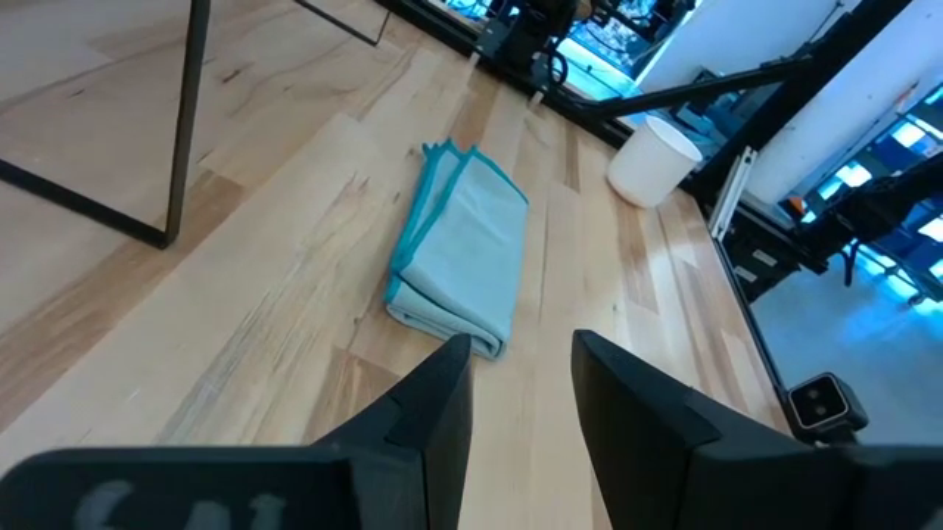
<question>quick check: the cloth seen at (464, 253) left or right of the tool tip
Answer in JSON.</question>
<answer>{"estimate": "left"}</answer>
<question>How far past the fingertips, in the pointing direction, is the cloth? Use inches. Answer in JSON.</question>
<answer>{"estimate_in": 9.4}</answer>
